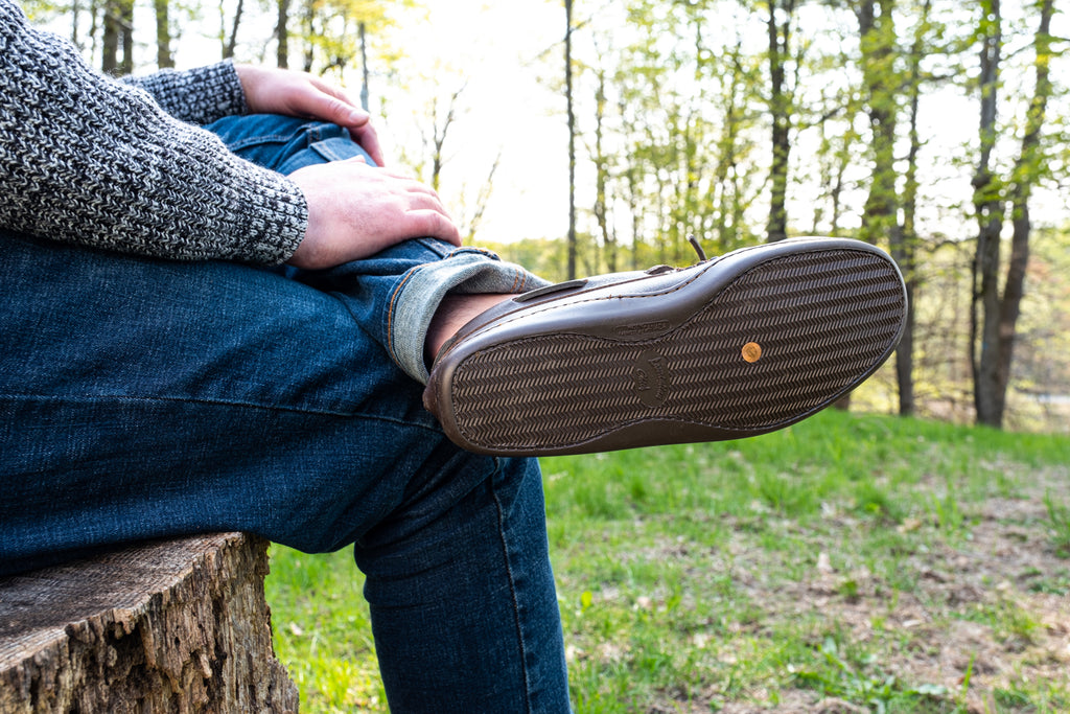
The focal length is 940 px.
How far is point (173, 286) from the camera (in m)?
0.569
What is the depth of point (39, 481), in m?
0.529
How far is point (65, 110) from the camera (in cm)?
53.0
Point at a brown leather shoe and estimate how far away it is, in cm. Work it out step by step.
Pixel: (672, 350)
Edge pixels: (424, 401), (903, 303)
Apparent size = sqrt((903 - 424)^2 + (401 - 303)^2) = 489 px
True size ≈ 31.0 cm
Depth = focal length * true size / apparent size = 940 * 31.0 / 489 = 59.6 cm
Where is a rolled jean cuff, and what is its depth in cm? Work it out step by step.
Pixel: (436, 288)
Edge pixels: (389, 338), (502, 260)
Apparent size = sqrt((502 - 389)^2 + (338 - 260)^2) = 137 px
True size ≈ 8.6 cm
Depth = focal length * true size / apparent size = 940 * 8.6 / 137 = 59.0 cm
